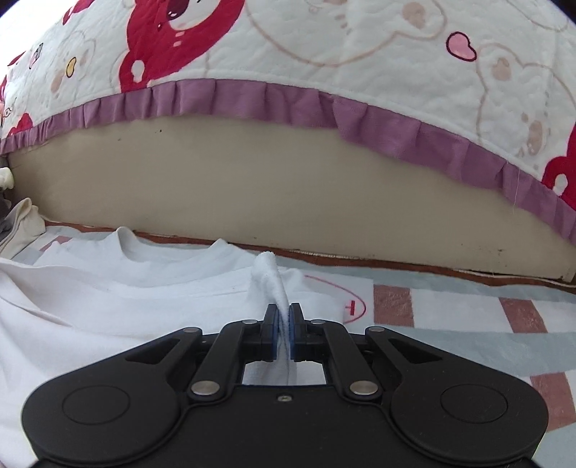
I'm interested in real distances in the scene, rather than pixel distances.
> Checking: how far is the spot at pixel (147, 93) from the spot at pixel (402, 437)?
Around 42.3 centimetres, point to point.
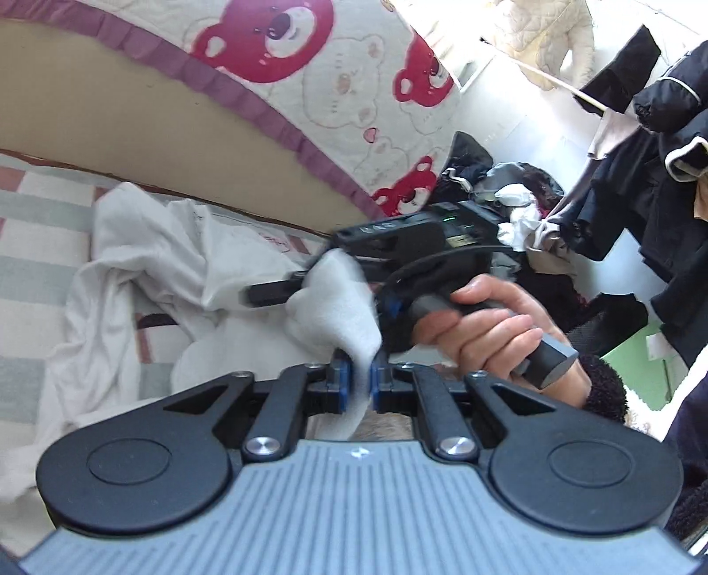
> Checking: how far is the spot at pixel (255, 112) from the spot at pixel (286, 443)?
Around 61.9 centimetres, point to point.
